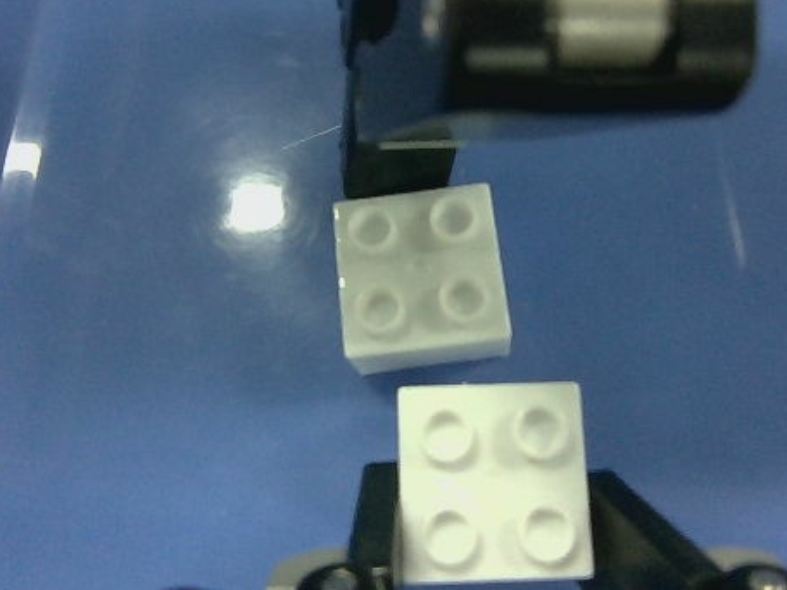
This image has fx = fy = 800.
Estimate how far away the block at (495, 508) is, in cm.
12.3
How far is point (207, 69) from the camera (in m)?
0.20
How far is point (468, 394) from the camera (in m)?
0.14
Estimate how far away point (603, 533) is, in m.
0.13
